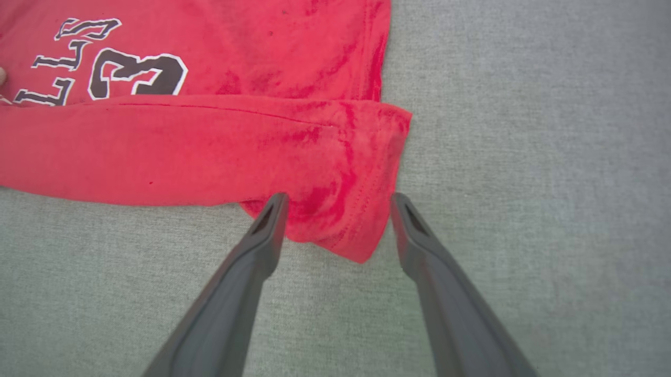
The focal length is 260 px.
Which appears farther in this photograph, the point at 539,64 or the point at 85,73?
the point at 85,73

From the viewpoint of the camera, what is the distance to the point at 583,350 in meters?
0.120

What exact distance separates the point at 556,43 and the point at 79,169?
31.4cm

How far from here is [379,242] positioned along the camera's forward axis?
140 mm

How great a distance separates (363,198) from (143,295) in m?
0.143

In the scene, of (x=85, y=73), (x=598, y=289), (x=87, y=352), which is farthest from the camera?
(x=85, y=73)

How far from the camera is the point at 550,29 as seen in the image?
0.159m

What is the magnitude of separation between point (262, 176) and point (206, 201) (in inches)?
1.47

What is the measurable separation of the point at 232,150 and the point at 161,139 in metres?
0.044

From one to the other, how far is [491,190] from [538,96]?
6.7cm

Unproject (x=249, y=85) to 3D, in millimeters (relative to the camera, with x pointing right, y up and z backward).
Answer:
(-53, 63, -158)

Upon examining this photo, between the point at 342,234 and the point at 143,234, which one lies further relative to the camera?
the point at 143,234

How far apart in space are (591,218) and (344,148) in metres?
0.137

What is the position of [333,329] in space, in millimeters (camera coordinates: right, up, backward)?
(0, -76, -135)

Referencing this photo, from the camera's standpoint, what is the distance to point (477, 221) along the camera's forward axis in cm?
13.6

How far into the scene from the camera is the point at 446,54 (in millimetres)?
160

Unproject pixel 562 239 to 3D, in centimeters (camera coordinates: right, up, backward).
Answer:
(11.9, -2.8, -13.0)

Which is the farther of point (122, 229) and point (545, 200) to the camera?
point (122, 229)

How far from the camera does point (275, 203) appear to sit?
0.325ft

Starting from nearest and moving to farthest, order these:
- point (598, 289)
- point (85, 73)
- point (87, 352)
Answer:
point (598, 289) < point (87, 352) < point (85, 73)

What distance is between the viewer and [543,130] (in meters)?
0.142

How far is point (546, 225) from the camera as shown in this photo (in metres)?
0.132

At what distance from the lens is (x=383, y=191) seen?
13.7cm
